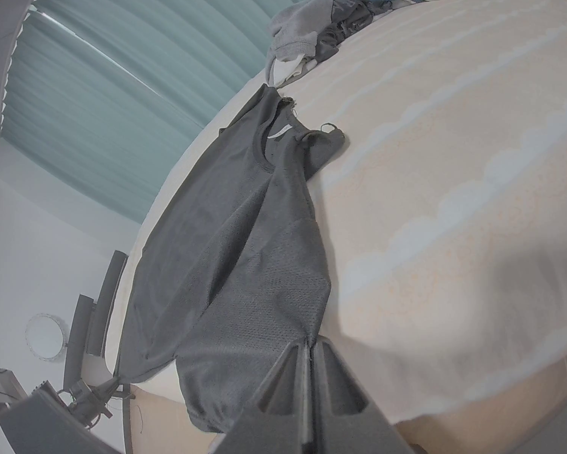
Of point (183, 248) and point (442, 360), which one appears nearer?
point (442, 360)

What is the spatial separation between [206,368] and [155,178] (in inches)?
92.22

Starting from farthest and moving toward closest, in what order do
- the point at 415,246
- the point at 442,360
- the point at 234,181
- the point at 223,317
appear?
the point at 234,181, the point at 223,317, the point at 415,246, the point at 442,360

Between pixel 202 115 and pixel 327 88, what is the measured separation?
1.659 metres

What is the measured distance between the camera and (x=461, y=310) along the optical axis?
0.172ft

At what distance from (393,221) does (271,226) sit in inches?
3.12

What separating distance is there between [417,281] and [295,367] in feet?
0.200

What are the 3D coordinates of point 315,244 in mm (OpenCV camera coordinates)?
(18, 10, 109)

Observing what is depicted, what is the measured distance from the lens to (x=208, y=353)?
13.4cm

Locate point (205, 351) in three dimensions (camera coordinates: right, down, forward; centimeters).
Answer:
(-6.6, 9.9, 13.7)

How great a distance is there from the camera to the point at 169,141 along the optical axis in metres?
1.636

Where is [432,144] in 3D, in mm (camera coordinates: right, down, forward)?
(84, -49, 89)

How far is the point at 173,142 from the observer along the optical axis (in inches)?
65.06

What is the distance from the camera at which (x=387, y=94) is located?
136mm

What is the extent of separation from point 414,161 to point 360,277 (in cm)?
7.3

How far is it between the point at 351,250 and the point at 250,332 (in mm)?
79

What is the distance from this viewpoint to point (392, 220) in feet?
0.292

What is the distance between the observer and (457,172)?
73mm

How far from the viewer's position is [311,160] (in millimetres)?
148

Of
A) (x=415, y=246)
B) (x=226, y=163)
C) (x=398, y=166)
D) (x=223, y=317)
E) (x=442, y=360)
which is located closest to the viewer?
(x=442, y=360)

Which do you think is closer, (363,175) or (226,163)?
(363,175)

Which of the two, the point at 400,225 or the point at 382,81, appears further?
the point at 382,81

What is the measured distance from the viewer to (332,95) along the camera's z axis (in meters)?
0.201
